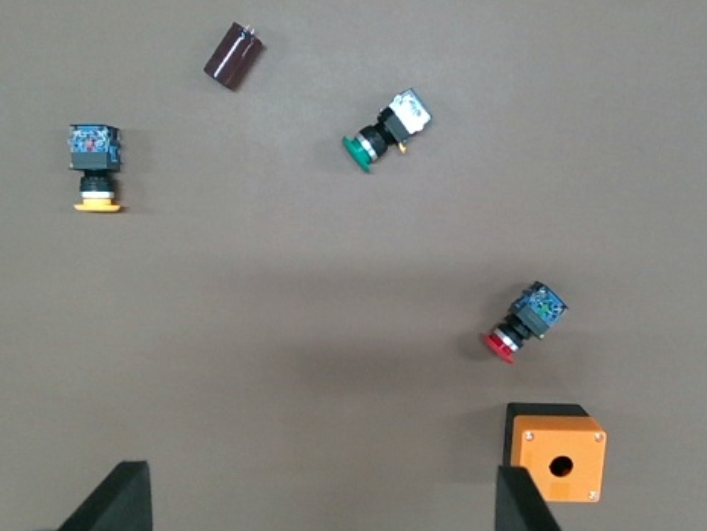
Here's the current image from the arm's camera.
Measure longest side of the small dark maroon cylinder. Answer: 0.053 metres
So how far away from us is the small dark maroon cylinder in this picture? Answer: 0.511 metres
